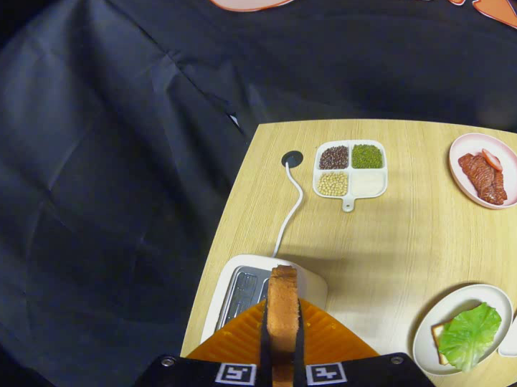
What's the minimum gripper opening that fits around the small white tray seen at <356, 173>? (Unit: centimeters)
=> Close to 15.7 centimeters.
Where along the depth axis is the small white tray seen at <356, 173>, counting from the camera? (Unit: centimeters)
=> 46.1 centimeters or so.
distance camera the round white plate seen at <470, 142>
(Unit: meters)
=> 0.395 meters, roughly.
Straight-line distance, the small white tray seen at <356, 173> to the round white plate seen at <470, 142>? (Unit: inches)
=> About 11.9 inches, straight-line.
